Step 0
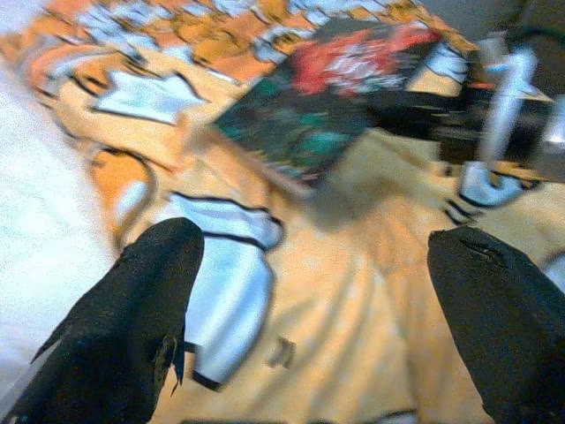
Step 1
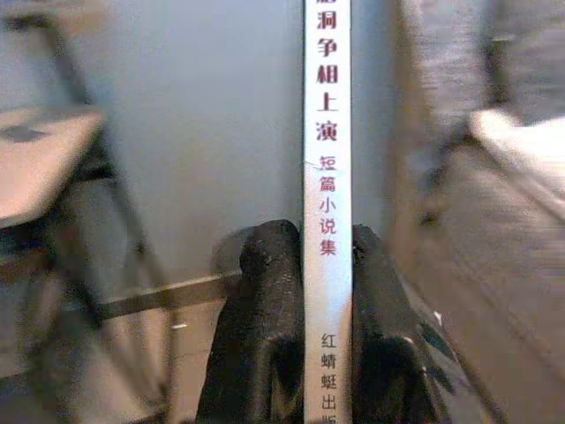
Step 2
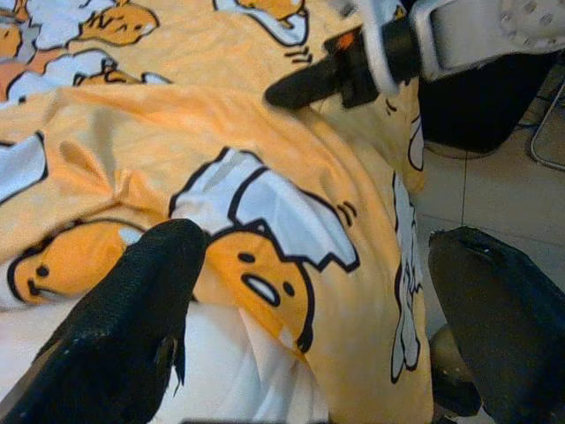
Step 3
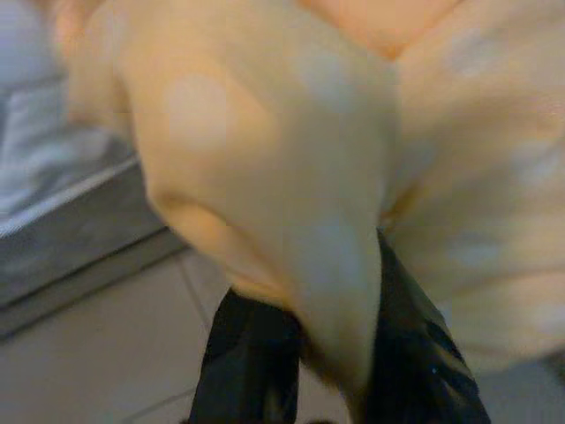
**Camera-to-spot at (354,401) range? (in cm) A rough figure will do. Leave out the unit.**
6

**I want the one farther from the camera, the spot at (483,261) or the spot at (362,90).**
spot at (483,261)

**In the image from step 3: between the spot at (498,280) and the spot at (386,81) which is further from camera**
spot at (498,280)

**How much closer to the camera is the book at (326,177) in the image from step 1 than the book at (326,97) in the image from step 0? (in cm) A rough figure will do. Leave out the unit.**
27

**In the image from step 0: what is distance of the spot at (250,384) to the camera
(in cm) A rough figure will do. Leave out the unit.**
27

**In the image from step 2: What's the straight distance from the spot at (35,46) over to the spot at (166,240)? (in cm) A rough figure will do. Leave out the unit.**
57

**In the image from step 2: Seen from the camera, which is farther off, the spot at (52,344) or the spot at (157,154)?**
spot at (157,154)

